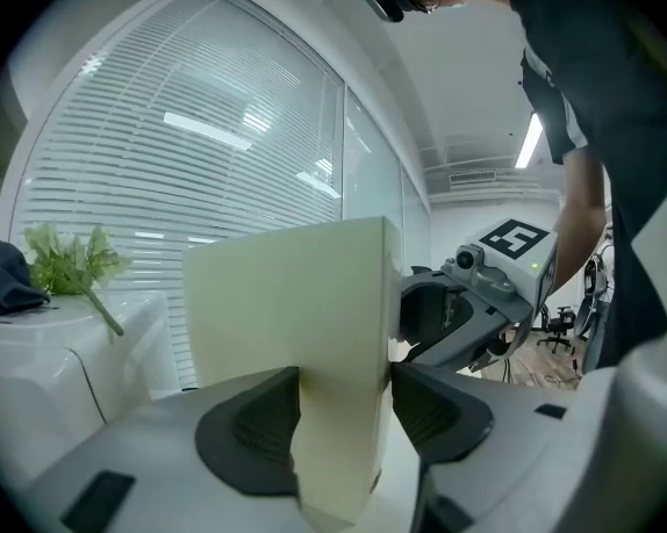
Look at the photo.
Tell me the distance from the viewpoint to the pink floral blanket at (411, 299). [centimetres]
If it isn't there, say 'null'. null
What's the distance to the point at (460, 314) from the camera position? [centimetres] 13.8 cm.
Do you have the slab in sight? Yes.
